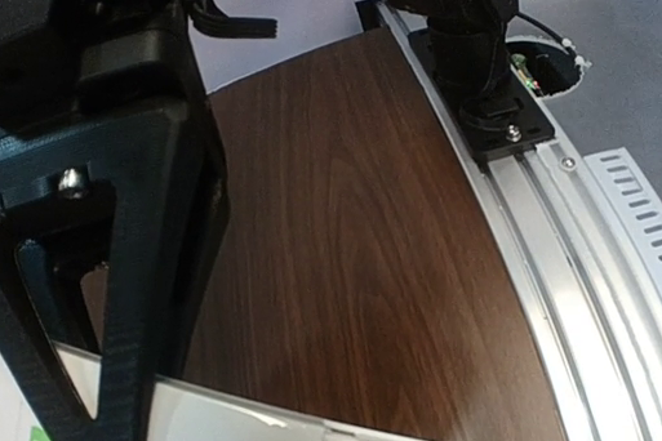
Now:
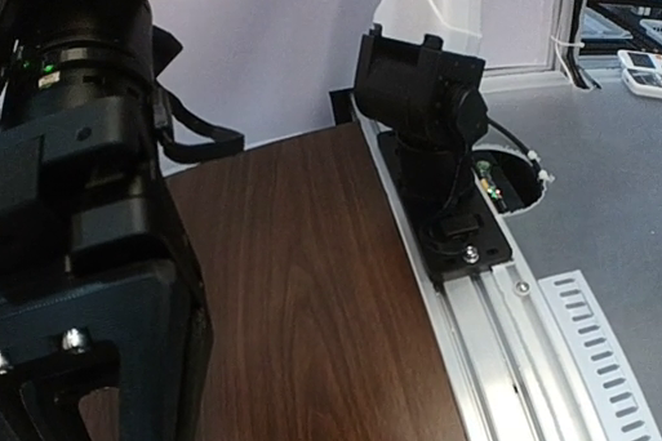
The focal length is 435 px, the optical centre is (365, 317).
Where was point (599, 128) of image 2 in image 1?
[633, 19]
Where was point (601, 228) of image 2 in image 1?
[643, 110]
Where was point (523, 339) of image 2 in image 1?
[573, 213]
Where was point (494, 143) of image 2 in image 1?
[528, 35]
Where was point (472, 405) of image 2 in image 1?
[526, 277]
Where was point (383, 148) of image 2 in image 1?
[415, 47]
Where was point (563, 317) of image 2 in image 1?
[612, 192]
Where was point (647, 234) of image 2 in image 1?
out of view
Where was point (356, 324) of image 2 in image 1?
[403, 207]
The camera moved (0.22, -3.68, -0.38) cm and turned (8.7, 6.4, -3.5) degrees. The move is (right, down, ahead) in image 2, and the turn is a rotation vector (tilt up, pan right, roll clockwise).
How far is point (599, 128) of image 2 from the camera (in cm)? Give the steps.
Match in image 1: (633, 19)
Lens distortion: too large to triangulate
Depth ~ 40.8 cm
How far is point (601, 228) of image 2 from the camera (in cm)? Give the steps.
Match in image 1: (643, 110)
Lens distortion: too large to triangulate
Depth ~ 33.4 cm
